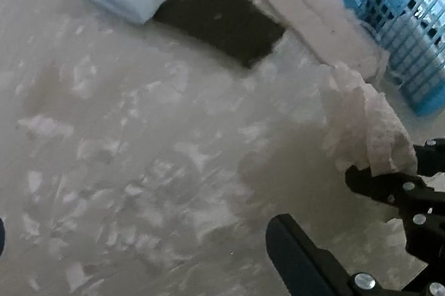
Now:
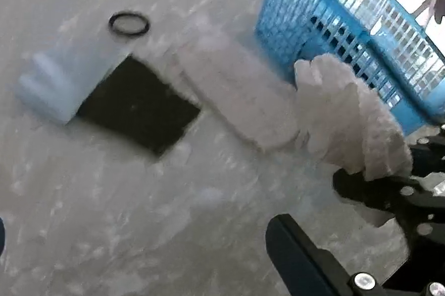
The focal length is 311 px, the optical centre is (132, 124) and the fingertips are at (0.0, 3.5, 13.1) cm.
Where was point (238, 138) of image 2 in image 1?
[323, 65]
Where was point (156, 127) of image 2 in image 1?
[243, 39]
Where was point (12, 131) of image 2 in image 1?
[74, 31]
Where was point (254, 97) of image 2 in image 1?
[336, 28]
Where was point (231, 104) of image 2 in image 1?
[314, 31]
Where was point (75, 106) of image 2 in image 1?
[152, 8]
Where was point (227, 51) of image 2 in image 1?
out of view
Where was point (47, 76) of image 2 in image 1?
out of view
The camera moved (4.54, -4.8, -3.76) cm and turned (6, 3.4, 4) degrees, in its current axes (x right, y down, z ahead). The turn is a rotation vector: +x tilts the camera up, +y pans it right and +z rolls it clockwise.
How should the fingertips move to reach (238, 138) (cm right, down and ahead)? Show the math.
Match in image 1: (323, 65)
Lens distortion: too large to triangulate
Estimated depth ≈ 27.3 cm
Right of the camera ≈ 9.7 cm
Down from the camera ≈ 1.3 cm
Offset = (right, down, depth) − fingertips = (9.7, 1.3, 27.3) − (0.0, 3.5, 13.1) = (9.7, -2.2, 14.2) cm
Between the fingers? no
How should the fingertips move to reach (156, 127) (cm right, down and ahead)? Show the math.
Match in image 1: (243, 39)
Lens distortion: too large to triangulate
Estimated depth ≈ 26.4 cm
Right of the camera = (x − centre x) × depth ÷ focal length = (156 − 132) × 26.4 ÷ 311 = 2.0 cm
Down from the camera = (y − centre y) × depth ÷ focal length = (127 − 124) × 26.4 ÷ 311 = 0.3 cm
Offset = (right, down, depth) − fingertips = (2.0, 0.3, 26.4) − (0.0, 3.5, 13.1) = (2.0, -3.2, 13.3) cm
Between the fingers? no
